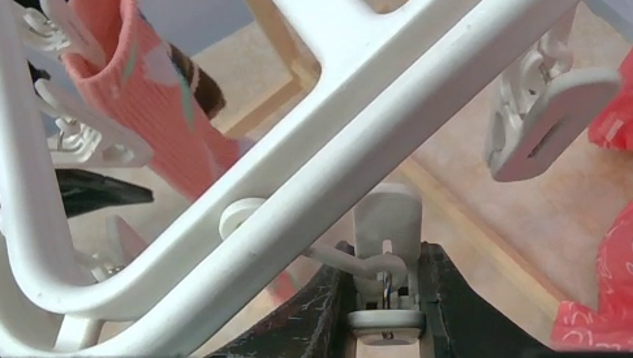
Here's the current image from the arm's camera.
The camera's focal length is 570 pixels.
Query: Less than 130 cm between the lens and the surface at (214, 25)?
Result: Yes.
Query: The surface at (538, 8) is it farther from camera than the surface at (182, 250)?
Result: No.
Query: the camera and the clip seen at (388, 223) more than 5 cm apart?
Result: Yes.
